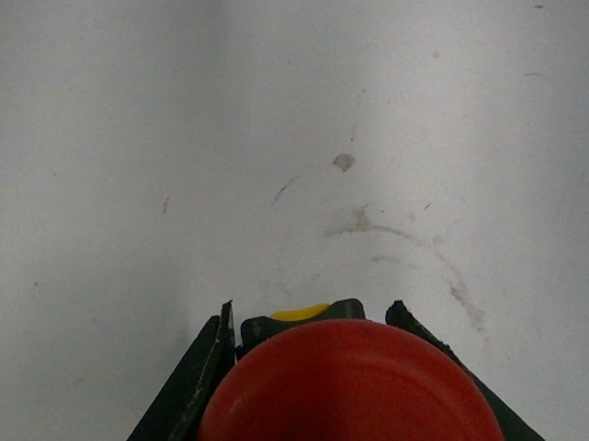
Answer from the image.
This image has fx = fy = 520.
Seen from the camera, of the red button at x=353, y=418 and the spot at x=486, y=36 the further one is the spot at x=486, y=36.
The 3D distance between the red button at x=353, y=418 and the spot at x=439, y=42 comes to 117mm.
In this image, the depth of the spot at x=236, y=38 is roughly 145mm.
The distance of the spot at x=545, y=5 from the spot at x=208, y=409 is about 147mm.
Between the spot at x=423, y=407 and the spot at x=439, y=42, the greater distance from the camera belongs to the spot at x=439, y=42.
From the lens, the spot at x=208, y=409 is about 67mm away.
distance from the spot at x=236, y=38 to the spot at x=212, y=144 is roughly 33mm
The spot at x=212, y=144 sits 137mm from the camera.
